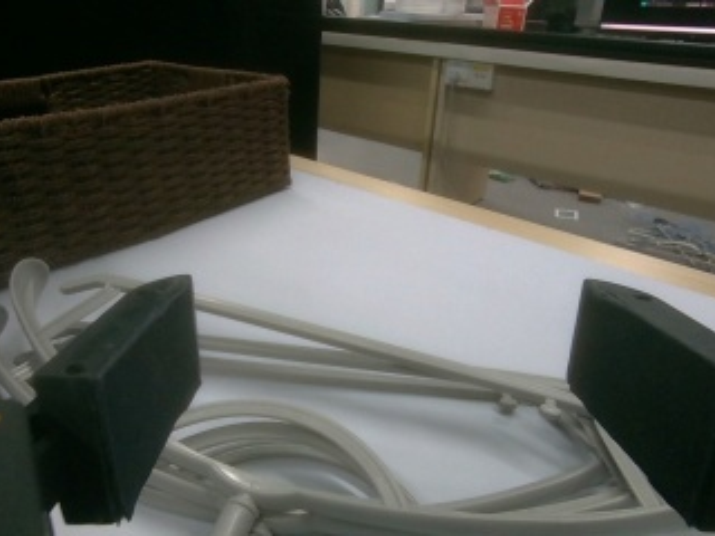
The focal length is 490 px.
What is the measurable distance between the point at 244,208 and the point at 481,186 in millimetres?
1364

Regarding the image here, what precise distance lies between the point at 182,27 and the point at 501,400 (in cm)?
90.8

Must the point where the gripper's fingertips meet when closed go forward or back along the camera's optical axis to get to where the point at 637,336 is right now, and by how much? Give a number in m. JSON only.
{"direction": "back", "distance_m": 0.026}

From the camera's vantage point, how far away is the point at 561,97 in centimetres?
132.5

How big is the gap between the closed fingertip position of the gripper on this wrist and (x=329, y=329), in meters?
0.213

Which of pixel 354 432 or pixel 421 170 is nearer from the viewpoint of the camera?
pixel 354 432

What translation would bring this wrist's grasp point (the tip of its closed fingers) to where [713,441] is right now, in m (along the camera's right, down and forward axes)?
(0.047, 0.019, -0.041)

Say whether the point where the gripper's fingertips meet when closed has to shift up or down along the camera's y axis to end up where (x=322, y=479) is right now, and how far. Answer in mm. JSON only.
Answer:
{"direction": "down", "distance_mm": 96}

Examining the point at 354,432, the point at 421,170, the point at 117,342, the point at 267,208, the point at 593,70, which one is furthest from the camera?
the point at 421,170

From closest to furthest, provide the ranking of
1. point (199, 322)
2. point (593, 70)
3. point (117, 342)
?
point (117, 342), point (199, 322), point (593, 70)

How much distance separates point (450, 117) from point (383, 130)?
231 millimetres

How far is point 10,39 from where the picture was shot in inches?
27.44

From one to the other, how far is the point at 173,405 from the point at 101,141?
36.7 centimetres

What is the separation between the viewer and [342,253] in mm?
437

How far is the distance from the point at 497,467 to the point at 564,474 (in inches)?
1.21

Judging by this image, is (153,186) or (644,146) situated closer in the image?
(153,186)

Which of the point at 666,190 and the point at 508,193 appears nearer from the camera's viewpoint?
the point at 666,190

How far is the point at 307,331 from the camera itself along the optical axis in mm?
319

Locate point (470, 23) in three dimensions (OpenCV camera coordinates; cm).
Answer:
(32.5, -70.7, 141.0)

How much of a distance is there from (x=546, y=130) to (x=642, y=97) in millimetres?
241

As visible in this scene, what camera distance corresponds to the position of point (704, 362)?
0.074 metres

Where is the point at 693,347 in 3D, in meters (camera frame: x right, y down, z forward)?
(0.052, 0.012, 0.076)

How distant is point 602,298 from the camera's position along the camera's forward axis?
3.73 inches

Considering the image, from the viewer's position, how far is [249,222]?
483mm

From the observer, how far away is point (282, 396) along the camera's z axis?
11.07 inches

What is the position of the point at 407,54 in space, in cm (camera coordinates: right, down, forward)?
(14.9, -63.7, 145.3)

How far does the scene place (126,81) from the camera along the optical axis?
1.942 feet
